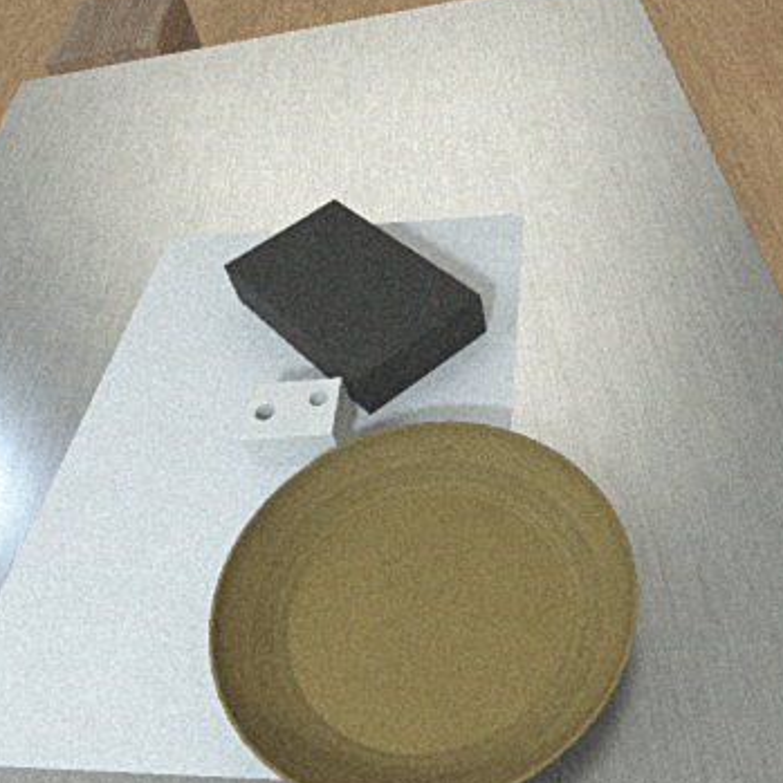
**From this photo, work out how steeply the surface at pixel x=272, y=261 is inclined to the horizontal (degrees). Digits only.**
0

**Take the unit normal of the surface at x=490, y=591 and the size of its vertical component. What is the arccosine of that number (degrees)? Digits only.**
0

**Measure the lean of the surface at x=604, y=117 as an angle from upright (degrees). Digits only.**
90

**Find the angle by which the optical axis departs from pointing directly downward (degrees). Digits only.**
44

